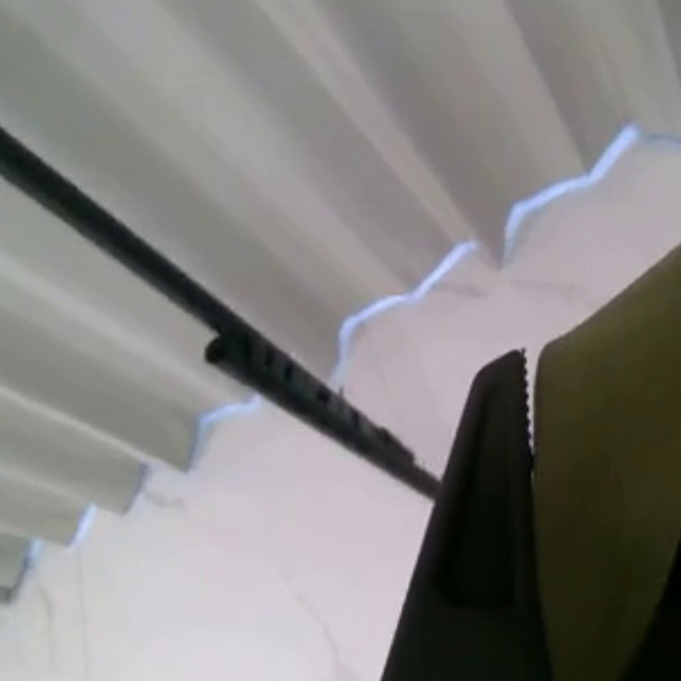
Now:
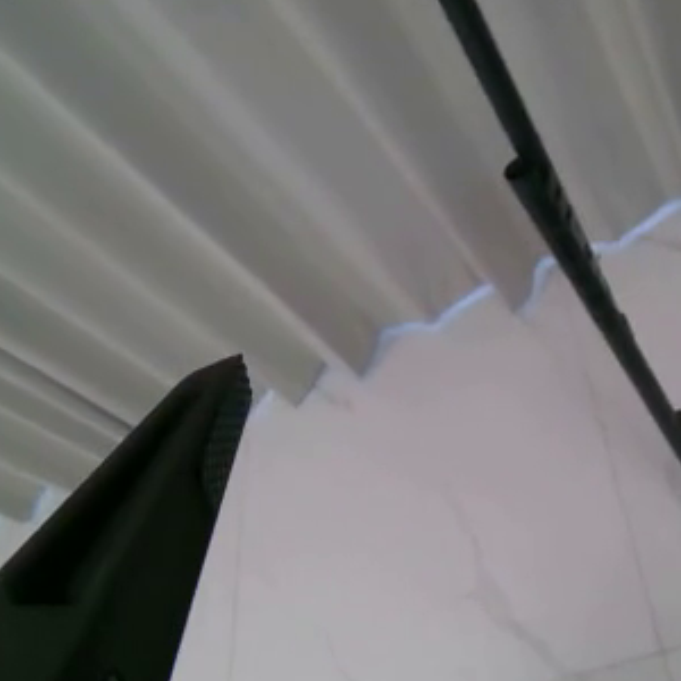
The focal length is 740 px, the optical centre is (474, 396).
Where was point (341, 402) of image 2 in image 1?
[170, 502]
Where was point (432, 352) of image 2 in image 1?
[253, 435]
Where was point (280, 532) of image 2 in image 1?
[129, 654]
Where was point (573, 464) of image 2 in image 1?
[406, 529]
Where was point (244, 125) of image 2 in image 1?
out of view
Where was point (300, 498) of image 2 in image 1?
[144, 613]
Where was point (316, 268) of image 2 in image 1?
[110, 377]
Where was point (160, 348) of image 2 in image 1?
out of view
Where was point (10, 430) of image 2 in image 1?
out of view
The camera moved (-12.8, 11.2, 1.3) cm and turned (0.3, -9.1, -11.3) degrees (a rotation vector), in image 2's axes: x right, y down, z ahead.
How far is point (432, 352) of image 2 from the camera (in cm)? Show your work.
Match in image 1: (253, 435)
Lens distortion: small
With the camera's turn undone = (253, 435) rotated by (-0.3, 9.1, 11.3) degrees = (372, 406)
Shift in x = 372 - 432 = -60 px
Pixels from centre = 372 - 474 = -102 px
Depth = (focal length · move right - pixels from centre · move ahead) / shift = (740 · (-12.8) - (-102) · 1.3) / (-60) = (-9472 - (-132.6)) / (-60) = -9339.4 / (-60) = 155.7 cm
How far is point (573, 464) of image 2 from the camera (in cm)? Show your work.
Match in image 1: (406, 529)
Lens distortion: small
With the camera's turn undone = (406, 529) rotated by (-0.3, 9.1, 11.3) degrees = (498, 528)
Shift in x = 498 - 573 = -75 px
Pixels from centre = 498 - 474 = 24 px
Depth = (focal length · move right - pixels from centre · move ahead) / shift = (740 · (-12.8) - 24 · 1.3) / (-75) = (-9472 - 31.2) / (-75) = -9503.2 / (-75) = 126.7 cm
